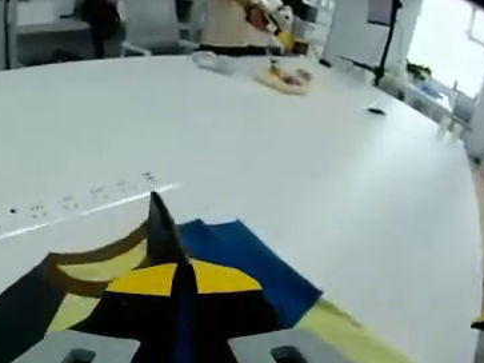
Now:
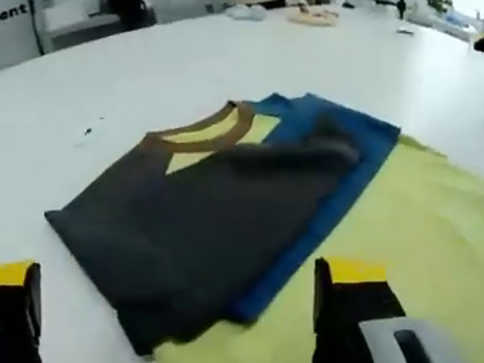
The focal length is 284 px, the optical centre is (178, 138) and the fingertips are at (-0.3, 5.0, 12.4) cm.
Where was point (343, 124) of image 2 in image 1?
[258, 281]
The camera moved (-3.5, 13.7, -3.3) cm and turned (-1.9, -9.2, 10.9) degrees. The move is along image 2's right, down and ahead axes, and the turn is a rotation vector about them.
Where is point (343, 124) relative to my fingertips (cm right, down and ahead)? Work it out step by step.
In image 1: (258, 281)
Lens distortion: too large to triangulate
Depth by eye ~ 28.7 cm
Right of the camera ~ 19.0 cm
Down from the camera ~ -1.6 cm
Offset = (right, down, depth) - fingertips = (19.0, -1.6, 28.7) - (-0.3, 5.0, 12.4) = (19.3, -6.6, 16.3) cm
Would closing now pinch that exact spot? no
